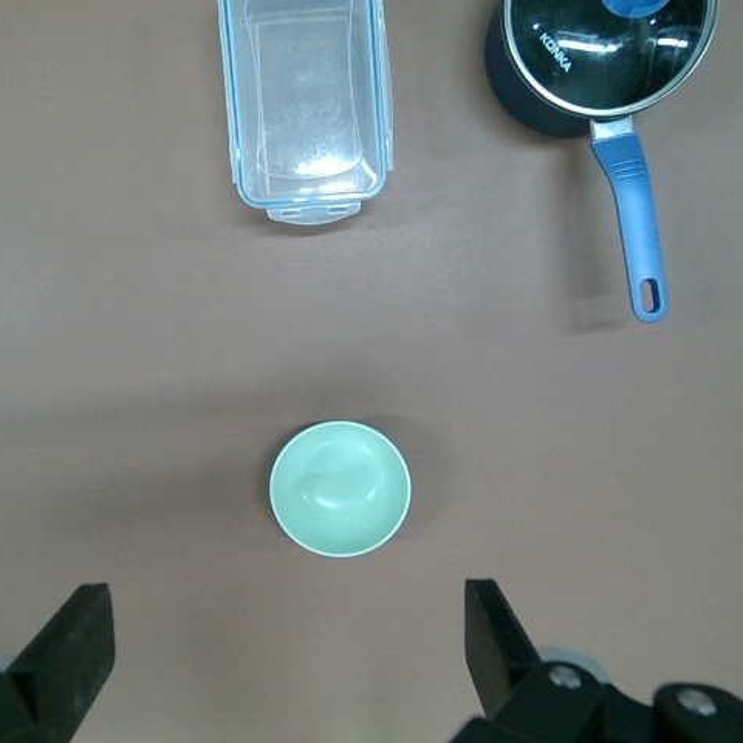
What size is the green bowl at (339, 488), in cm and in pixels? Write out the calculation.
True size ≈ 13.9 cm
Opposite edges: (270, 489), (410, 489)
Size in pixels = 410 - 270 = 140 px
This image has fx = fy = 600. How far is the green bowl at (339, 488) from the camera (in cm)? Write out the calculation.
Depth = focal length · true size / size in pixels = 600 · 13.9 / 140 = 59.6 cm
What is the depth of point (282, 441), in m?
0.621
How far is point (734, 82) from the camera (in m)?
0.559
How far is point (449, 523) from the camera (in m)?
0.627
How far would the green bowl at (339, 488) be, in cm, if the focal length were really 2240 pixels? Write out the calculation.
Depth = focal length · true size / size in pixels = 2240 · 13.9 / 140 = 222.4 cm
